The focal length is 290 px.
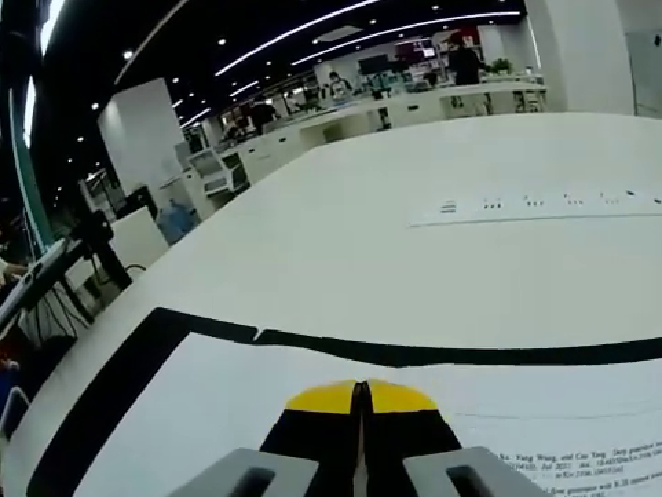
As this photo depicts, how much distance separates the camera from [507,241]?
188 millimetres

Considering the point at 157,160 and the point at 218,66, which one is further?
the point at 218,66

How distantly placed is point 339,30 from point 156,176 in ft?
14.443

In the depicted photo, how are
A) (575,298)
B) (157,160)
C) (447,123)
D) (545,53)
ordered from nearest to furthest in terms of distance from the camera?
(575,298) < (447,123) < (545,53) < (157,160)

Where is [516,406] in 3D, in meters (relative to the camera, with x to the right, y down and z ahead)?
(0.071, 0.062, 0.084)

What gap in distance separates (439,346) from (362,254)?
12.0 cm

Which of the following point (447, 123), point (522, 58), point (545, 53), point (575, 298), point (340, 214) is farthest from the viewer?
point (522, 58)

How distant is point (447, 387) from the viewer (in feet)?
0.347

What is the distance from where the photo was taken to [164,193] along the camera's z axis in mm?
3814

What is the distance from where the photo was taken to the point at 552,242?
16.5 cm

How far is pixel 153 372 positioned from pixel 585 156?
1.805 feet

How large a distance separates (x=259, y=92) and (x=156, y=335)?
19.766 feet

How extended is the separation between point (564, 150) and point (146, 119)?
4.927m

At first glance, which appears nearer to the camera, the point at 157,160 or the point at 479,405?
the point at 479,405

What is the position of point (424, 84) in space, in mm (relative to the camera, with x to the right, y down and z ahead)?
(1186, -2179, 3259)

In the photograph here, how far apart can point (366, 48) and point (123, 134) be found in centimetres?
490.0

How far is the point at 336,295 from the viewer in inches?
8.11

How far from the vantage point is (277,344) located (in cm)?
17.9

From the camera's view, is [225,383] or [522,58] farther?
[522,58]

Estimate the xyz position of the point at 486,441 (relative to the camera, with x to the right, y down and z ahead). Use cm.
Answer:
(5.5, 7.1, 7.8)

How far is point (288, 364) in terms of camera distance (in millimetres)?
157

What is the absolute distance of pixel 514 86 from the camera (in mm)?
1701

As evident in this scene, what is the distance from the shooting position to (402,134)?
677 mm
